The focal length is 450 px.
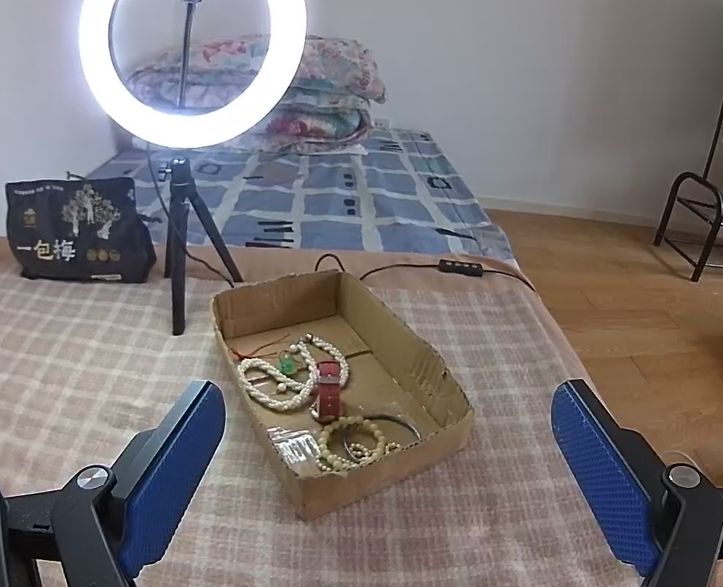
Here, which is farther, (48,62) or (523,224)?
(523,224)

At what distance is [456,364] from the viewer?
49.9cm

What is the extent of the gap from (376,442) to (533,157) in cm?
164.8

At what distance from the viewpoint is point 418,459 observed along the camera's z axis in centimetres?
34.2

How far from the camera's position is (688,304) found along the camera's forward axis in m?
1.282

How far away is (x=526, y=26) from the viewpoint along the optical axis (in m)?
1.399

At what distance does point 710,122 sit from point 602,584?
2.232 m

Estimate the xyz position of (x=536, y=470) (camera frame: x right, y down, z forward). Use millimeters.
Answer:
(158, 165, 368)

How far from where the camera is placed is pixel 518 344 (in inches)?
20.78

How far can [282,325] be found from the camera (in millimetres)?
526

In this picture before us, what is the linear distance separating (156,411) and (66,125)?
0.863 m

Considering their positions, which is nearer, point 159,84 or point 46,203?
point 46,203

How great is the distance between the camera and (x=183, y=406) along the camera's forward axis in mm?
99

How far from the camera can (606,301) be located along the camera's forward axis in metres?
1.270

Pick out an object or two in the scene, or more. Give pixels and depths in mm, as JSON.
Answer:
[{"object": "checked blanket", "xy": [33, 374], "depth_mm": 402}, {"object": "shallow brown cardboard tray", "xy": [434, 363], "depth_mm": 421}]

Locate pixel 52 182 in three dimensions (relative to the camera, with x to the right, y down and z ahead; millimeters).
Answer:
(-438, -145, 506)

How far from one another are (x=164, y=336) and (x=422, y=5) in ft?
4.812

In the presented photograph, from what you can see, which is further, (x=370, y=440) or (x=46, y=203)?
(x=46, y=203)
